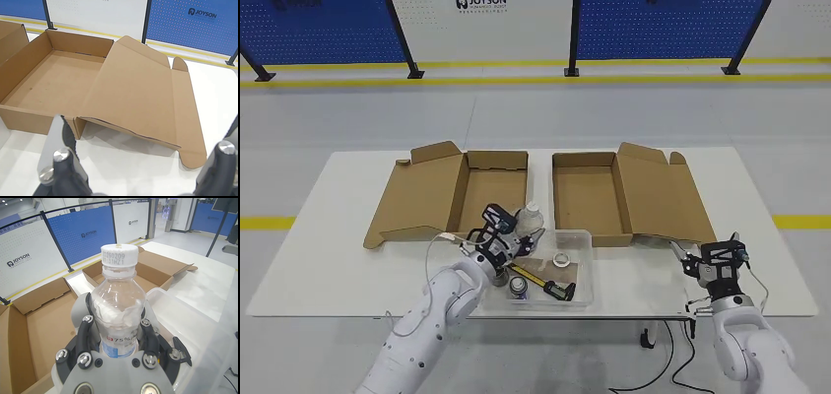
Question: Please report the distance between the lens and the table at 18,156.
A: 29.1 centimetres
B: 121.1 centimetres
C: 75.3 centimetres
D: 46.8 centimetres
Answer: A

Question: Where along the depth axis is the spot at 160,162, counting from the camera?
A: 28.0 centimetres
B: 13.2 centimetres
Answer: A

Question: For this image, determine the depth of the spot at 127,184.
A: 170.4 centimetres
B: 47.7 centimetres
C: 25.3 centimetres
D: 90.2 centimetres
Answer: C

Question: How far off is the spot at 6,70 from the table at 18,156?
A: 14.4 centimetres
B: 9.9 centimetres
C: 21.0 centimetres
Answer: C

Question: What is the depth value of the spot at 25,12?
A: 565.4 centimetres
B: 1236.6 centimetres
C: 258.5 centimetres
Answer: C

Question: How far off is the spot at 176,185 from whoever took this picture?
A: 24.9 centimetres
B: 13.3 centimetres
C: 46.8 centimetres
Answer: A

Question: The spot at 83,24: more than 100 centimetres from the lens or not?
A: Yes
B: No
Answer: A

